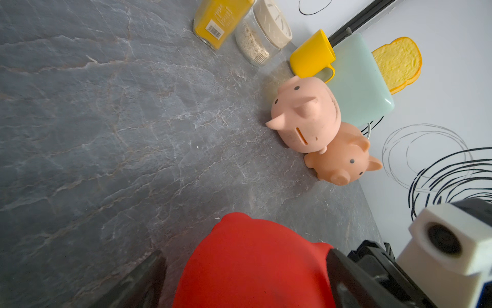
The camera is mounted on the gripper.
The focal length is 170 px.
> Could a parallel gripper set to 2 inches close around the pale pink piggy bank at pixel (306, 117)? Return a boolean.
False
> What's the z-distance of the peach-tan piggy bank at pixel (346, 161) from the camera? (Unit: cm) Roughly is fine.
29 centimetres
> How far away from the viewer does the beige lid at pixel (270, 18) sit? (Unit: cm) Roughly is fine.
26 centimetres
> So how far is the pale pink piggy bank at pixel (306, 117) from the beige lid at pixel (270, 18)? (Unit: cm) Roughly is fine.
15 centimetres
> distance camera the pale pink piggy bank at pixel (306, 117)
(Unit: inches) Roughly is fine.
10 inches
